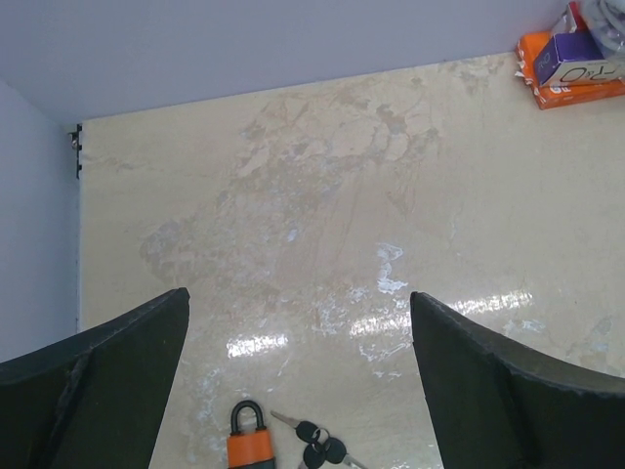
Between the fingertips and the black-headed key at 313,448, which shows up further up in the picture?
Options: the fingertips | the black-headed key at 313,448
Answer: the fingertips
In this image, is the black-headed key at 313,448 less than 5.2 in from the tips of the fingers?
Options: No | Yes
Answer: No
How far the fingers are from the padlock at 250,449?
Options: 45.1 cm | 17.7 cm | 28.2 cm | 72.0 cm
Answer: 28.2 cm
